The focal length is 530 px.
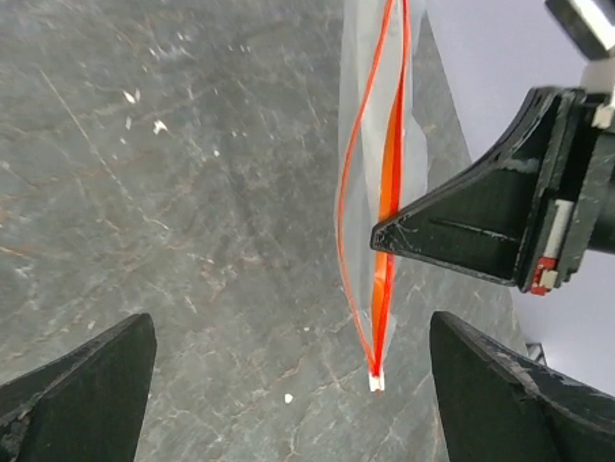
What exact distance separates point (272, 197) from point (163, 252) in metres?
0.112

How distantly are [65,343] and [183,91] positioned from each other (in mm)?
184

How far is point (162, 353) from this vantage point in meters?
0.301

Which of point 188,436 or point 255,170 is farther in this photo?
point 255,170

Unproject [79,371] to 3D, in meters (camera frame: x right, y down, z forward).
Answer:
(-0.043, 0.027, 0.098)

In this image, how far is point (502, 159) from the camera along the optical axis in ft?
0.864

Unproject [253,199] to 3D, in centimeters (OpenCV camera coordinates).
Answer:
(-4.0, -2.3, 38.8)

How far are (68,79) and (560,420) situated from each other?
0.301 m

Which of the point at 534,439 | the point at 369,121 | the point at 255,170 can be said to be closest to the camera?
the point at 534,439

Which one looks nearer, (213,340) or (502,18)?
(213,340)

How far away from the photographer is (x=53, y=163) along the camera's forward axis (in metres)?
0.279

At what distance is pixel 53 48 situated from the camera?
0.295m

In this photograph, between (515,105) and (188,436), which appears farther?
(515,105)

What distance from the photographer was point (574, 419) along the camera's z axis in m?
0.075

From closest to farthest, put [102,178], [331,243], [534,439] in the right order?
[534,439] → [102,178] → [331,243]

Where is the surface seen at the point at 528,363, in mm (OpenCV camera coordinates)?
(44, 26, 104)

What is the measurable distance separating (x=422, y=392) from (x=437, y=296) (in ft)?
0.359

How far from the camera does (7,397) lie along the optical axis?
0.086 meters

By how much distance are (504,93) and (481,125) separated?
51 mm

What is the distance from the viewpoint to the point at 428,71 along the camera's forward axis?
0.688 m

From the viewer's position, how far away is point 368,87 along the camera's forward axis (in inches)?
10.71

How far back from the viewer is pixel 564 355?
0.747 meters
